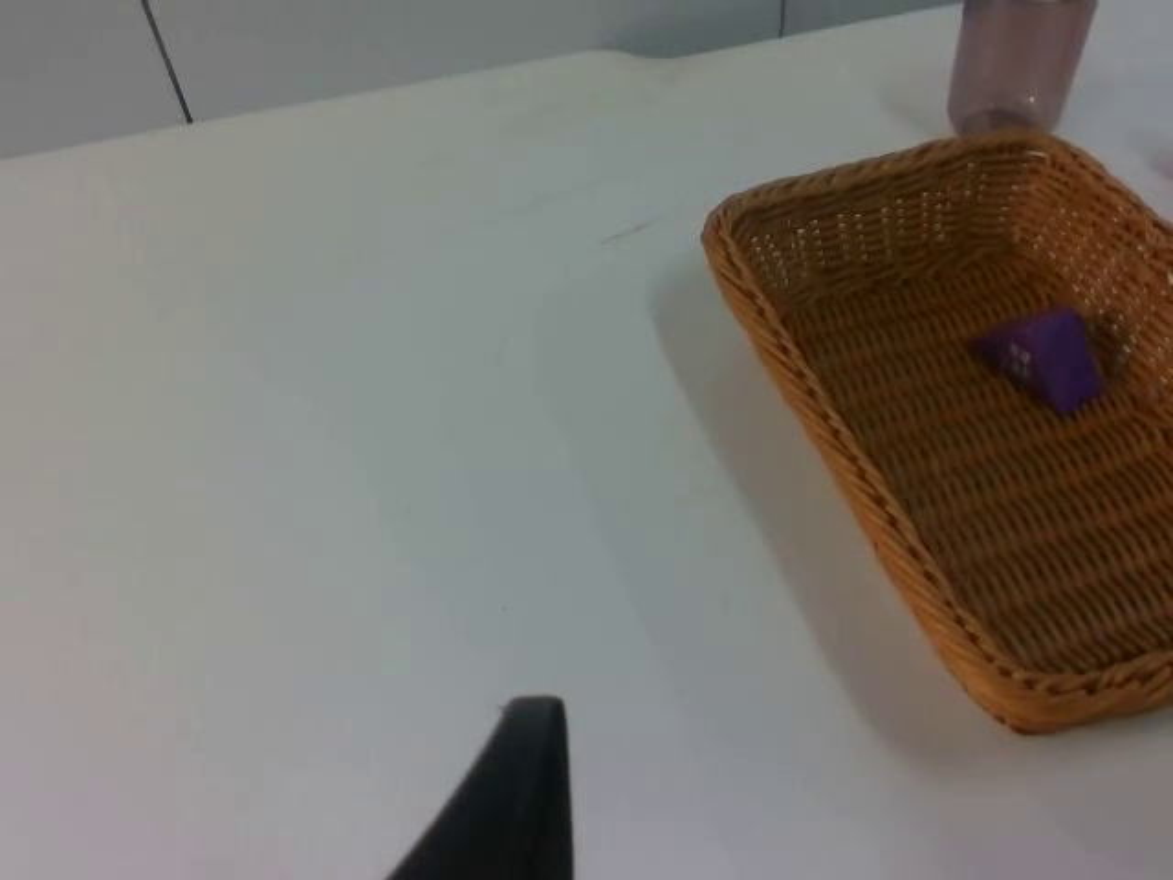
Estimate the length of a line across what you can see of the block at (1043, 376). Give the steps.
Physical span ≈ 4.6 cm
Edges: (1023, 318), (1057, 413)
Span in pixels = √((1057 - 1023)² + (413 - 318)²) = 101 px
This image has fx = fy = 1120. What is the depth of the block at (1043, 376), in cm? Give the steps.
Distance from the camera = focal length · physical span / span in pixels = 1120 · 4.6 / 101 = 51.0 cm
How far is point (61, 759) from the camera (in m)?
0.438
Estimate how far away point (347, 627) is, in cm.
47.2
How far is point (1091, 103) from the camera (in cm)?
69.9
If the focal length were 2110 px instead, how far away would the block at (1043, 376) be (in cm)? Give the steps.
Distance from the camera = focal length · physical span / span in pixels = 2110 · 4.6 / 101 = 96.1 cm
